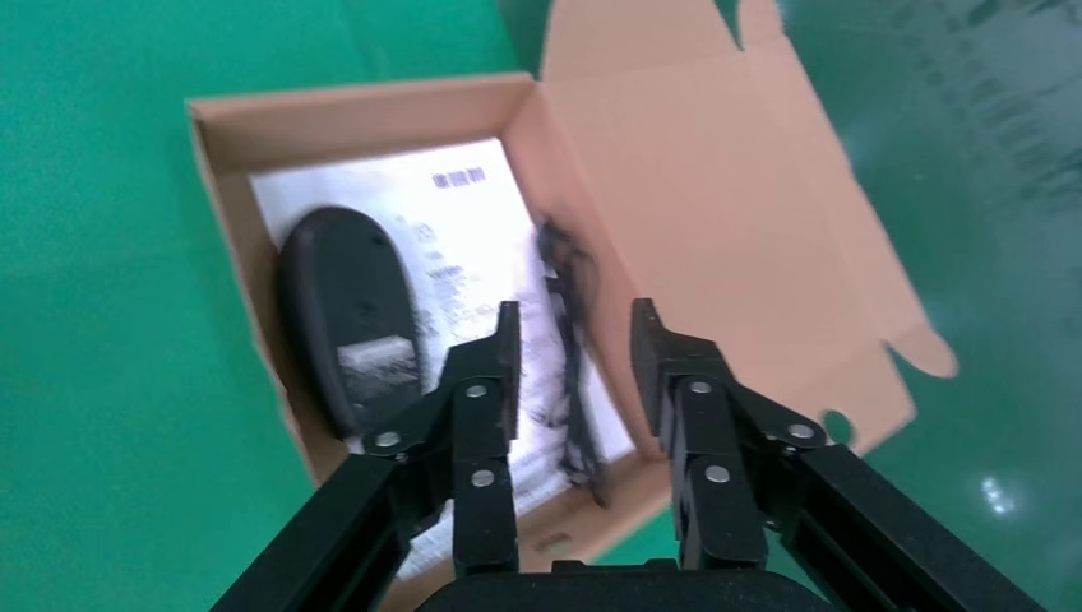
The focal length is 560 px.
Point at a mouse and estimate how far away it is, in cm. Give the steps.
Position in the image: (350, 313)
Opposite edges: (291, 347), (414, 303)
Span in the image = sqrt((414 - 291)**2 + (347 - 303)**2) = 131 px
True span ~ 6.0 cm
Distance from the camera = focal length * true span / span in the image = 560 * 6.0 / 131 = 25.6 cm
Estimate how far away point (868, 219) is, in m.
0.391
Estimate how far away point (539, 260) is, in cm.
34.2
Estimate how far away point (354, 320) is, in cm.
25.3
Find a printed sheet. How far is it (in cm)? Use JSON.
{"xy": [448, 230], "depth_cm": 32.3}
